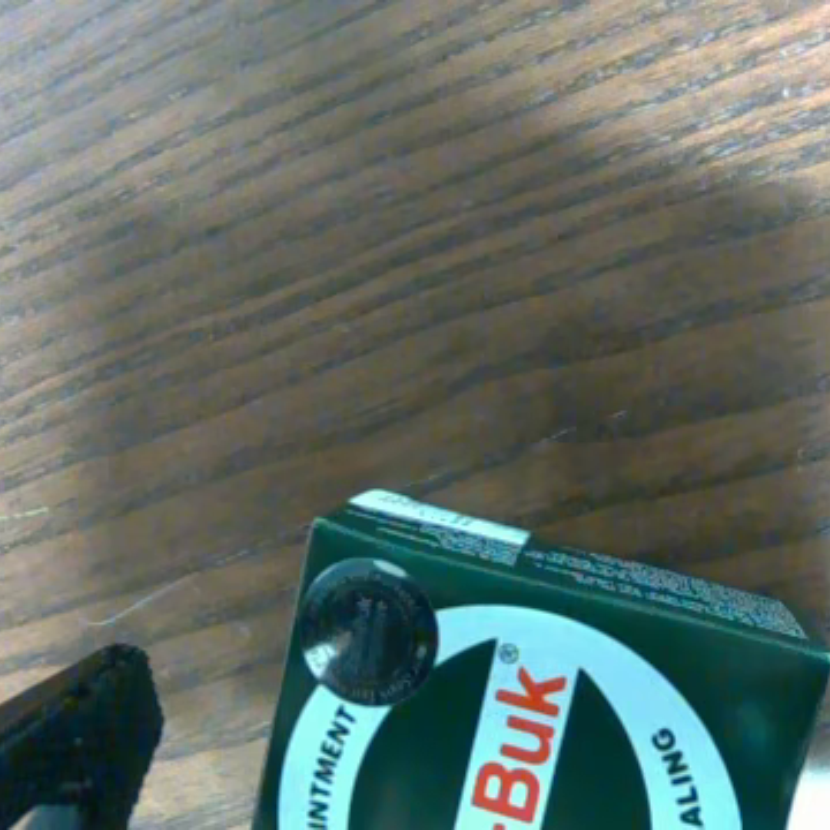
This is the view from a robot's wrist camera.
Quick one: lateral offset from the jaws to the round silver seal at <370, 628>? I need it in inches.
left 0.5 inches
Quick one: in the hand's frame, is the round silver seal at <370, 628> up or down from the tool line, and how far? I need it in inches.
up 0.4 inches
